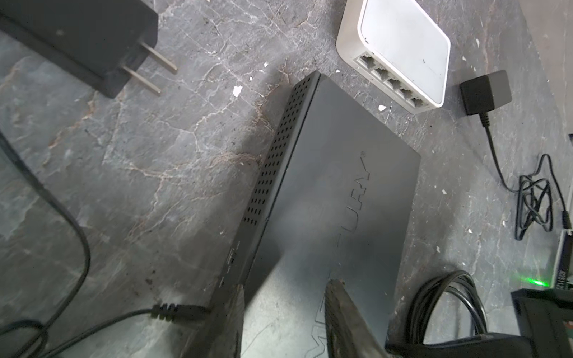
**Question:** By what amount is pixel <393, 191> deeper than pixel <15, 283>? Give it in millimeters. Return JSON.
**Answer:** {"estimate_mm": 68}

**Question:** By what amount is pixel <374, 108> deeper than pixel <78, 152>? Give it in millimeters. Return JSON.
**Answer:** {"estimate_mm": 90}

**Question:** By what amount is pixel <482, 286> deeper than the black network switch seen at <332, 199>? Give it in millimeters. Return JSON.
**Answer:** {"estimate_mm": 125}

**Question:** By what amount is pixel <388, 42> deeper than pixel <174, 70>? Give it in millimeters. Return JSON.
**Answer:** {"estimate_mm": 50}

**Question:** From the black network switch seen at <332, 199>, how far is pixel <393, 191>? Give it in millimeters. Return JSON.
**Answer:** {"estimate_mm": 52}

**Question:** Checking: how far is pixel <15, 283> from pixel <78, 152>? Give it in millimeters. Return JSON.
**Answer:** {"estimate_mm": 49}

